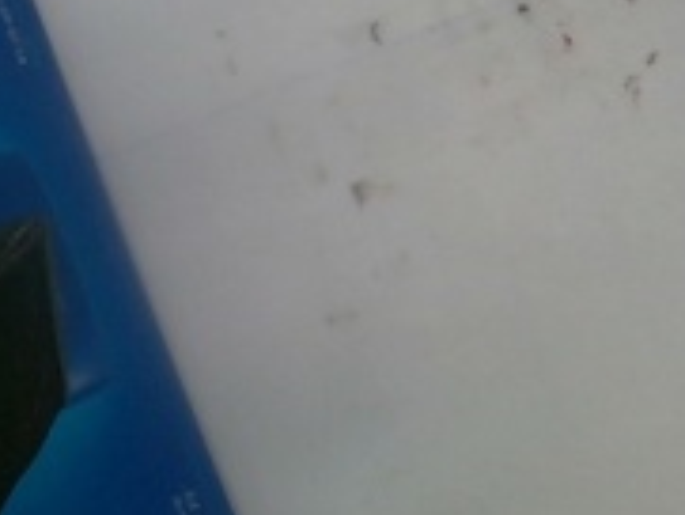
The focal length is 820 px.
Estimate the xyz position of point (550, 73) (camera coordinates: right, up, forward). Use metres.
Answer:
(0.065, 0.057, 0.252)

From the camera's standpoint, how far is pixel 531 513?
27.2 centimetres

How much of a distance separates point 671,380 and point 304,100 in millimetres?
146

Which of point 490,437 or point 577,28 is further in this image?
point 490,437

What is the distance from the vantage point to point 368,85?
26.0 cm

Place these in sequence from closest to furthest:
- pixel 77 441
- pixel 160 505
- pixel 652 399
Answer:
1. pixel 77 441
2. pixel 160 505
3. pixel 652 399

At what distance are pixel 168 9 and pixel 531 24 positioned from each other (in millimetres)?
118

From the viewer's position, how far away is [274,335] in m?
0.275

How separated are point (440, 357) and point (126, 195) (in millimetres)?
117

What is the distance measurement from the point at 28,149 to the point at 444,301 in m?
0.134

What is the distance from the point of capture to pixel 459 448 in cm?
27.2

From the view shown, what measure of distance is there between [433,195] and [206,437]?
11.2 cm

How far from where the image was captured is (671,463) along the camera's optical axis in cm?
26.3

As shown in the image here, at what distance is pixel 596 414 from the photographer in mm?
264

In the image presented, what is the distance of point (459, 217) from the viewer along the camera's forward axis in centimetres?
26.1

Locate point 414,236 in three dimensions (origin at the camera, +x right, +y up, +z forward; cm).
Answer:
(2.3, 0.7, 26.4)

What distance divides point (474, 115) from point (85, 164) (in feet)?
0.414

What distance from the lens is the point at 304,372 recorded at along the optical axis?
0.275 m

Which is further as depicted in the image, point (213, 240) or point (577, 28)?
point (213, 240)

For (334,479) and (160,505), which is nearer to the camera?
(160,505)

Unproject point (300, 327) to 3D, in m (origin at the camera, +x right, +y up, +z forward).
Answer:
(-0.014, -0.023, 0.273)

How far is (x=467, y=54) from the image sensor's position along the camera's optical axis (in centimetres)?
25.5

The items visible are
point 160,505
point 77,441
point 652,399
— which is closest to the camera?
point 77,441
